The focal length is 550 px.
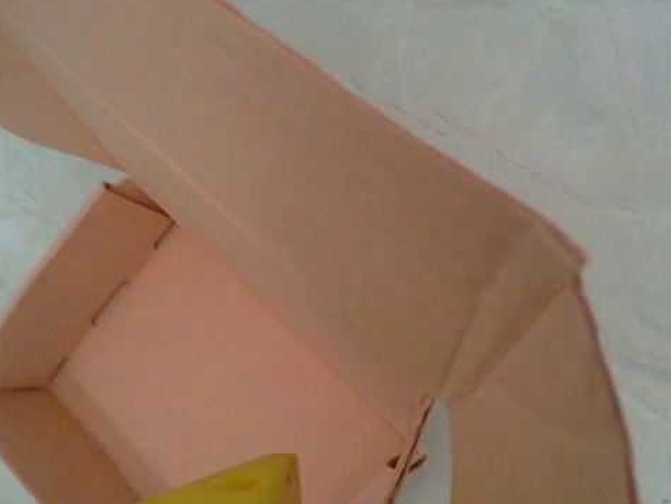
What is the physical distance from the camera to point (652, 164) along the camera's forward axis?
211 mm

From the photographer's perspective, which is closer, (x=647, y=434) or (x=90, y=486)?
(x=647, y=434)

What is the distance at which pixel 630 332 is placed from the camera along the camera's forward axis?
0.20 meters

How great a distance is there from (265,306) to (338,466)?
7.1cm

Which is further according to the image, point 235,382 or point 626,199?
point 235,382

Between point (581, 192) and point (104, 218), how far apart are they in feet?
0.61

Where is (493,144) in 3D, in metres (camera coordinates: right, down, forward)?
(0.065, -0.044, 0.227)

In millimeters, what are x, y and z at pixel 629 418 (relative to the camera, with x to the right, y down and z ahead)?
(110, 62, 197)

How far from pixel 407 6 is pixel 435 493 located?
0.21 m

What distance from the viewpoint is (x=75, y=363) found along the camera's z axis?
253 mm

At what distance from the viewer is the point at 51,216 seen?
0.27 metres

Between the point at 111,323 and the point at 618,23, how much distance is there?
0.25 meters

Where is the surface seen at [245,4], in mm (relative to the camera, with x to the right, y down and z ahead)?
(-42, -116, 267)

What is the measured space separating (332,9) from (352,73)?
34 mm

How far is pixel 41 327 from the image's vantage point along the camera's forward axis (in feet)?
0.76

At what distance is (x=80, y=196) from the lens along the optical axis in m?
0.27

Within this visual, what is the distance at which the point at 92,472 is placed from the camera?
0.758ft

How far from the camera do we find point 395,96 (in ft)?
0.79

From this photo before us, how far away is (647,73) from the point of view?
0.714 feet

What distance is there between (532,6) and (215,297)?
0.603ft
